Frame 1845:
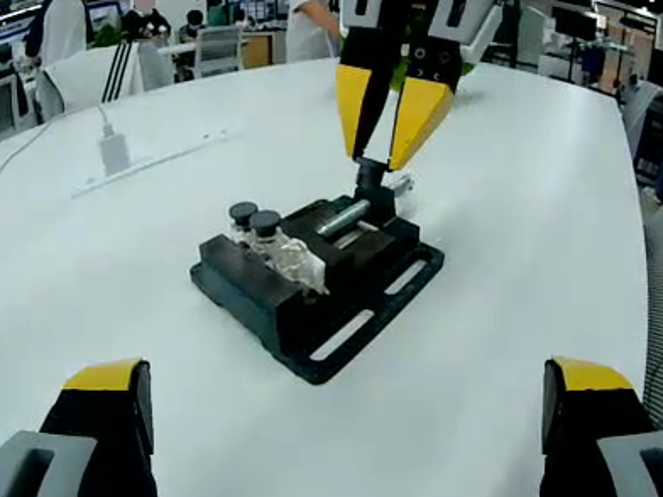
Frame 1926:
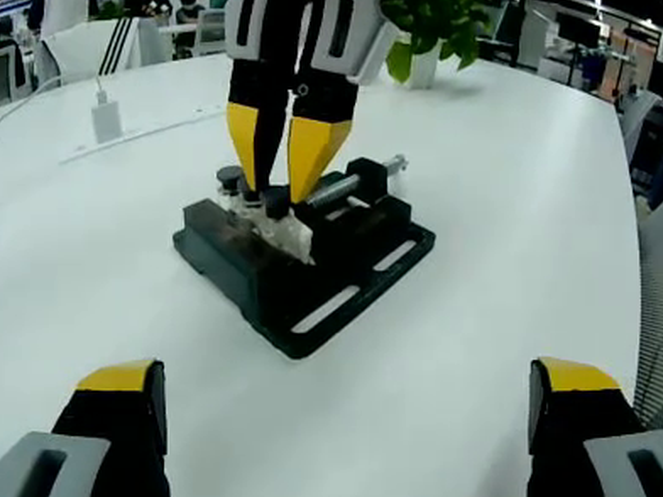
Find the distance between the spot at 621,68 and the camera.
about 343.4 centimetres
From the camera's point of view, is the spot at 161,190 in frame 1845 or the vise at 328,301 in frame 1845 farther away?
the spot at 161,190 in frame 1845
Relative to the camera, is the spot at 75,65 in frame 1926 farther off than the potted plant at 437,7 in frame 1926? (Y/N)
Y
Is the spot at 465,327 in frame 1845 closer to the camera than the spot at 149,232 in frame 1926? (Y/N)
Y
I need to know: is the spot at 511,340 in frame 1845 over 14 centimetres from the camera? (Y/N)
Y
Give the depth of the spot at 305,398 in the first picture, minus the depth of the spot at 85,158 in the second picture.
-17.6 centimetres
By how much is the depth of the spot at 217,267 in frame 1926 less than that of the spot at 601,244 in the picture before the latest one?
9.4 centimetres
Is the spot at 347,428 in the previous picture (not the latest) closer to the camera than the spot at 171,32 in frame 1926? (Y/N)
Y
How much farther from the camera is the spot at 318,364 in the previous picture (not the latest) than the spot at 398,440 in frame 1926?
4.7 centimetres
